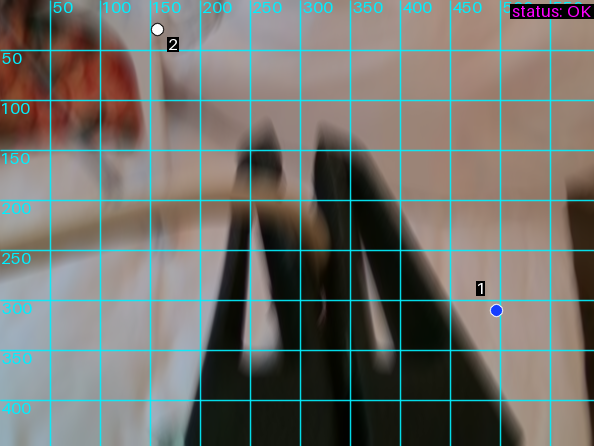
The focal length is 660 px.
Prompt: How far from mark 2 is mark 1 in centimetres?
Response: 52.0 cm or so.

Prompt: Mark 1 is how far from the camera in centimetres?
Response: Depth: 81.1 cm.

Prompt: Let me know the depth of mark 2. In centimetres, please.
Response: It's roughly 74.0 cm from the lens.

